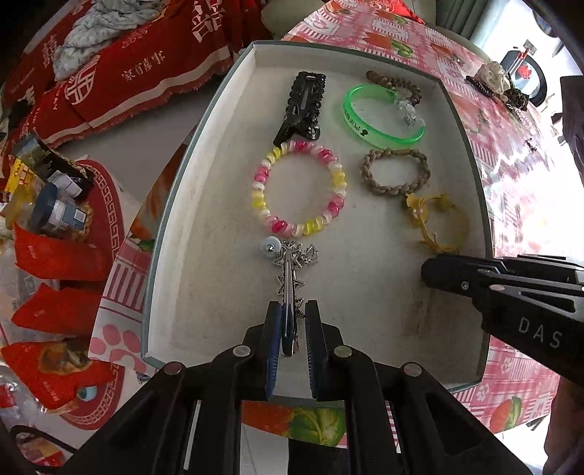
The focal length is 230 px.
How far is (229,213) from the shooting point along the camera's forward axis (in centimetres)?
14.5

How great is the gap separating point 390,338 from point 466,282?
0.061m

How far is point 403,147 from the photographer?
0.156 meters

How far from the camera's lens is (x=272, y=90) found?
17.5cm

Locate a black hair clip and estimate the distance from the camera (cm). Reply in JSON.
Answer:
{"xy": [303, 106], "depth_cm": 16.0}

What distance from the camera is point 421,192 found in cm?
15.3

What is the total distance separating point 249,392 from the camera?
6.6 centimetres

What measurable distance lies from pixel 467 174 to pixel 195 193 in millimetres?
211

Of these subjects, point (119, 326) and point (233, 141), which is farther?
point (233, 141)

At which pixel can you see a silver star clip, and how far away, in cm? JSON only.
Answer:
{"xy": [290, 270], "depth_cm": 13.3}

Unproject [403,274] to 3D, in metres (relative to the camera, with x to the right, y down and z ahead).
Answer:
(0.073, 0.017, 0.139)

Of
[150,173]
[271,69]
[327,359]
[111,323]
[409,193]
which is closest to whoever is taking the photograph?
[327,359]

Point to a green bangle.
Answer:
[383,121]

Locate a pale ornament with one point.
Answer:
(493,77)

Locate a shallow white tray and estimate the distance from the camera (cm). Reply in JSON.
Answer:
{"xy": [175, 205], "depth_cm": 11.9}

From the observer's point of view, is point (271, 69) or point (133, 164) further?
point (133, 164)

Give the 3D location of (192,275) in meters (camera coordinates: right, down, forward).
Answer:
(-0.067, 0.017, 0.136)

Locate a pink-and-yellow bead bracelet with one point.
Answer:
(299,186)

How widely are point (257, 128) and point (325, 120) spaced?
5.6 centimetres

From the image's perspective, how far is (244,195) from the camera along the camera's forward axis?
148mm

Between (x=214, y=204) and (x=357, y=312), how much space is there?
0.119 metres

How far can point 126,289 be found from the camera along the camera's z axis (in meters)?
0.115

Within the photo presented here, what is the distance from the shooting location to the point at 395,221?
0.146m
